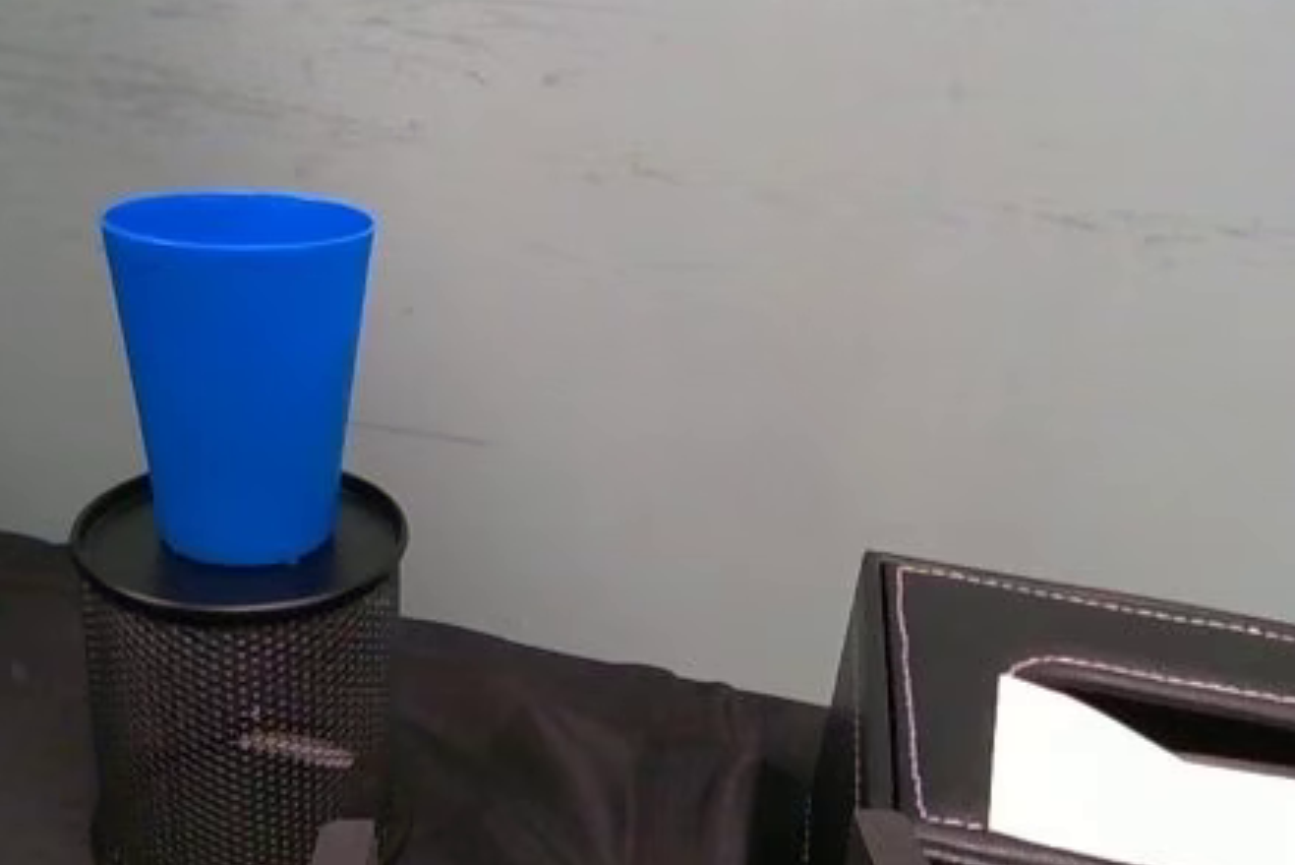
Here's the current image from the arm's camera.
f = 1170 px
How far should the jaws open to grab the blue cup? Around 2.0 inches.
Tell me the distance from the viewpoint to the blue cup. Around 9.7 inches.
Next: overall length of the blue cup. Around 3.7 inches.
